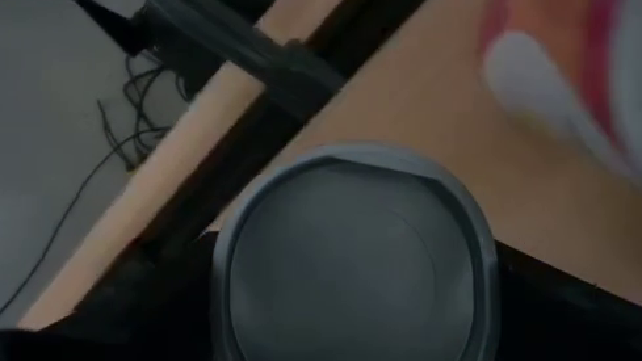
Is the point at (470,240) further back in the scene than the black frame rail @ (290,68)? True or false?

false

If I'm looking through this camera, how far away is the colourful can @ (637,89)? Use a full sentence.

By my estimate, the colourful can @ (637,89) is 6.1cm from the camera.

What is the Euclidean distance between the colourful can @ (637,89) and the point at (281,286)? Use a full sentence.

A straight line from the colourful can @ (637,89) to the point at (281,286) would be 7.3cm long.

How far does the point at (370,314) sit from the black frame rail @ (290,68)? Use a full sentence.

A string stretched from the black frame rail @ (290,68) to the point at (370,314) would measure 9.2cm.

Need the closer of the point at (457,92) and the point at (332,30) to the camera. Use a full sentence.

Looking at the point at (457,92) and the point at (332,30), what sits nearer the lens is the point at (457,92).

Kindly provide the distance between the point at (470,240) and the point at (332,30). Use a full sentence.

The point at (470,240) and the point at (332,30) sit about 10.2cm from each other.

Report the depth value at the point at (370,314). Use a full sentence.

The point at (370,314) sits 9.4cm from the camera.

